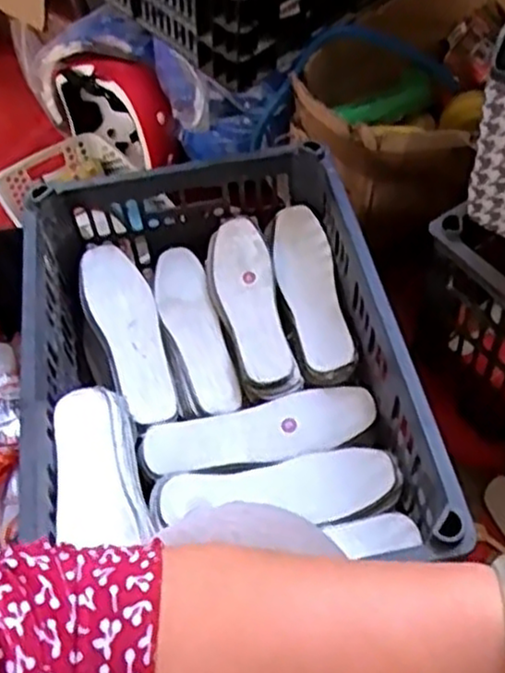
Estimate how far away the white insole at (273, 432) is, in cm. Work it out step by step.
Edge pixels: (141, 461), (375, 404)
True span ≈ 24.0 cm
Apparent span = √((375 - 141)² + (461 - 404)²) = 241 px
Focal length ≈ 730 px
Depth = focal length · true span / apparent span = 730 · 24.0 / 241 = 72.7 cm
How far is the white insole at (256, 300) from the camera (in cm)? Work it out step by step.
Edge pixels: (226, 220), (273, 397)
True span ≈ 20.2 cm
Apparent span = √((273 - 226)² + (397 - 220)²) = 183 px
Depth = focal length · true span / apparent span = 730 · 20.2 / 183 = 80.6 cm
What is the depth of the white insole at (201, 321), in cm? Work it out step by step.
Edge pixels: (168, 249), (220, 414)
True span ≈ 19.4 cm
Apparent span = √((220 - 168)² + (414 - 249)²) = 173 px
Depth = focal length · true span / apparent span = 730 · 19.4 / 173 = 81.9 cm
